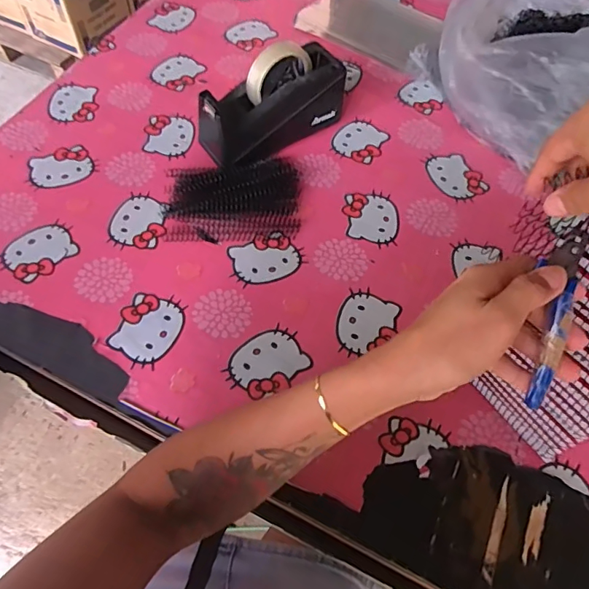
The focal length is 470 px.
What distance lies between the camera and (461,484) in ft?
1.539

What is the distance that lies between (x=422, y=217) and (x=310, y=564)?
46.5 cm

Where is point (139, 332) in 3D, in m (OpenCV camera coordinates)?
(-0.176, 0.043, 0.538)

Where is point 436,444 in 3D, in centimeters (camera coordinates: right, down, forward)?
(14.6, 15.5, 48.9)

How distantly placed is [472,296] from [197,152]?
517 millimetres

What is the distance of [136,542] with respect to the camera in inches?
12.17

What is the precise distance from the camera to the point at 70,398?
50.9cm

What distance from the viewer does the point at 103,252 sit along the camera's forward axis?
0.588 m

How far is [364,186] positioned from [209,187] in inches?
8.41

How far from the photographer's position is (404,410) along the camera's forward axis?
0.502 meters

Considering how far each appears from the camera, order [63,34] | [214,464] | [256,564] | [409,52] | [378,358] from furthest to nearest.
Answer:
[63,34] → [409,52] → [256,564] → [214,464] → [378,358]

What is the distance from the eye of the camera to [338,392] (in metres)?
0.306

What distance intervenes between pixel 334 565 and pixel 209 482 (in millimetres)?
342

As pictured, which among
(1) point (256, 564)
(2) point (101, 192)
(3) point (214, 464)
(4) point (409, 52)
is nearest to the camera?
(3) point (214, 464)

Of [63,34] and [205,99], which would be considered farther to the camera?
[63,34]

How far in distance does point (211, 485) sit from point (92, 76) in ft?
2.317

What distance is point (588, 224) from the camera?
30.9 centimetres

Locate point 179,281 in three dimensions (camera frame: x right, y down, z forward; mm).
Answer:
(-138, -15, 570)

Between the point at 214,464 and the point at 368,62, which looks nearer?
the point at 214,464

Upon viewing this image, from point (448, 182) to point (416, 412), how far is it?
0.342m

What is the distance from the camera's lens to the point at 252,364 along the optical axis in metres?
0.525

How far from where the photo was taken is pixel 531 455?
48.4 centimetres

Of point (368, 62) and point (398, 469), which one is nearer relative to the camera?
point (398, 469)
